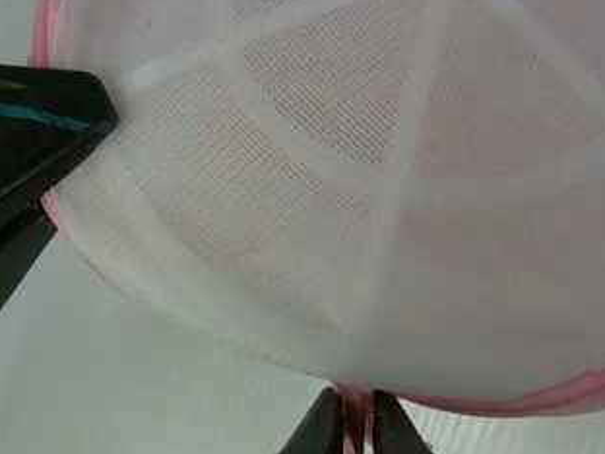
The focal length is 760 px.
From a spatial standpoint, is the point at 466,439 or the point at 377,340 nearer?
the point at 377,340

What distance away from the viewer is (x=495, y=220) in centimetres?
13.1

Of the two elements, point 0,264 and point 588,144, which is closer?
point 588,144

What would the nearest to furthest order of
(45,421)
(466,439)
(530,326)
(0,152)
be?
(530,326), (0,152), (466,439), (45,421)

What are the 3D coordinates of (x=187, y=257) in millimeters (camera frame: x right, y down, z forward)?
(-21, 6, 140)

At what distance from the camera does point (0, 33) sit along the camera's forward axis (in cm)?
40.0

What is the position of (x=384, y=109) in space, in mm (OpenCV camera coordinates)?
(15, -20, 134)

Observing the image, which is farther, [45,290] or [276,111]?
[45,290]

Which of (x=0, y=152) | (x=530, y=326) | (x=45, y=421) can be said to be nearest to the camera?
(x=530, y=326)

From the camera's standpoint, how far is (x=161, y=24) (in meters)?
0.15

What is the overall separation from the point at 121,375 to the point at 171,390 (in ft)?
0.10

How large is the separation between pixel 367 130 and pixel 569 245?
0.04m

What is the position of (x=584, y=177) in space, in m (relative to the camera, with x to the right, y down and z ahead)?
(0.050, -0.009, 0.131)

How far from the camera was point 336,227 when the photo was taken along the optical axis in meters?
0.13

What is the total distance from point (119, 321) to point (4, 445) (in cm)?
10.7

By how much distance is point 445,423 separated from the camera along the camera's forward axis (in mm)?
258

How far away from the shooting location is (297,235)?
13.4cm

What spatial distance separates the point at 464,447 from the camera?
0.25 m

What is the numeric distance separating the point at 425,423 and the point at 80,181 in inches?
6.37

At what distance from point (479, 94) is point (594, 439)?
145mm

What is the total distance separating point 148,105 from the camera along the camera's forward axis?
144mm

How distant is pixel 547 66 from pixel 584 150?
0.053ft

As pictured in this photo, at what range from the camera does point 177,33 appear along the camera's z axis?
0.475 ft
